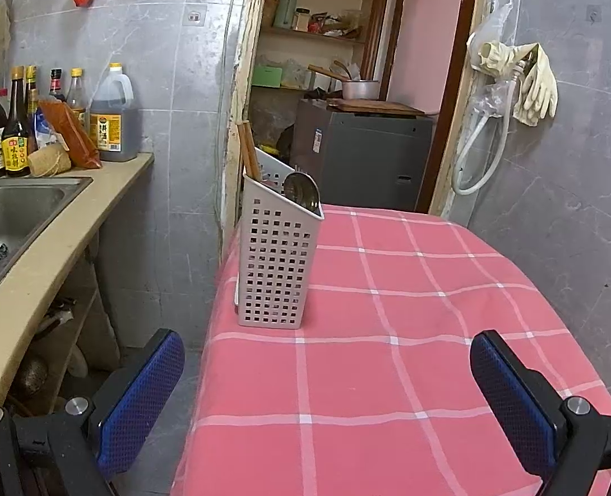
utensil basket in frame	yes
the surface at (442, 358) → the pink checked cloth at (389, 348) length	0.06 meters
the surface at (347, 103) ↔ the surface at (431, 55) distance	0.52 meters
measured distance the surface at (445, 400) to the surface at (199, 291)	0.95 meters
